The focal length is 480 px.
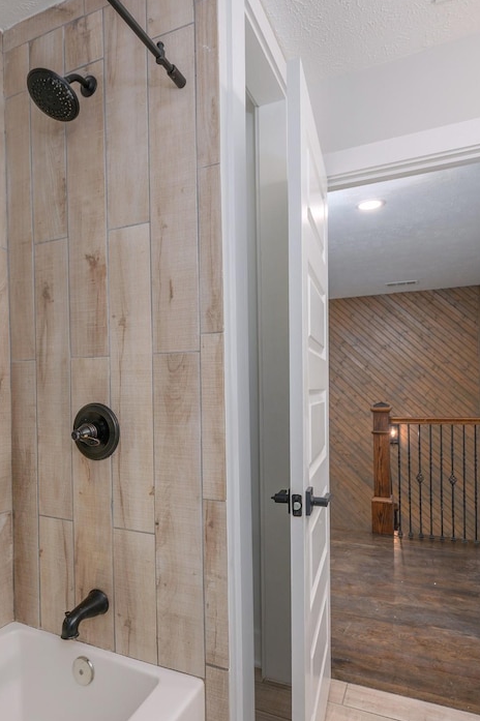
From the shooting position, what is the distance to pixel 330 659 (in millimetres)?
2003

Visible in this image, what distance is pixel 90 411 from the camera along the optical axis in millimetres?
1446

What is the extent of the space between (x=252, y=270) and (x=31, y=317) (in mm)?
926

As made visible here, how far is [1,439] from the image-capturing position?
1.59 meters

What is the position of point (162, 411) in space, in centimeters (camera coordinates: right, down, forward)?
(-22, 15, 138)

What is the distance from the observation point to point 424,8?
1704 mm

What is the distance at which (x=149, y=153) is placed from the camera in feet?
4.67

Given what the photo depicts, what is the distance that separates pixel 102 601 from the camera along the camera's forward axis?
4.63 ft

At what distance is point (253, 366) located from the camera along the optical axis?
2091 mm

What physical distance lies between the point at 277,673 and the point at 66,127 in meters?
2.22

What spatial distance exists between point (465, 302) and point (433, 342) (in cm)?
58

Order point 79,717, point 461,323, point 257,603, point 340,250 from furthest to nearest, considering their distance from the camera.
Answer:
1. point 461,323
2. point 340,250
3. point 257,603
4. point 79,717

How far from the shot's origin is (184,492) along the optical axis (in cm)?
134

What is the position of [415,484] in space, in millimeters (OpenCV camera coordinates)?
(2149, 1545, 5983)

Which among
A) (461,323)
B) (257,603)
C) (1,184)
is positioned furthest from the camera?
(461,323)

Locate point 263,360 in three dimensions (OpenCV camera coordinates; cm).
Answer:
(10, 1, 206)

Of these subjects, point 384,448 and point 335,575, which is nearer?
point 335,575

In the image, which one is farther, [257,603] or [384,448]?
[384,448]

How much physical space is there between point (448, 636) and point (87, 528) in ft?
6.59

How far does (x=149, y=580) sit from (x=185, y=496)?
30 centimetres

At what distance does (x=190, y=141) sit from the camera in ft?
4.50

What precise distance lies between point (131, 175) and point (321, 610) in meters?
1.55

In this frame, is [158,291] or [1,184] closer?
[158,291]
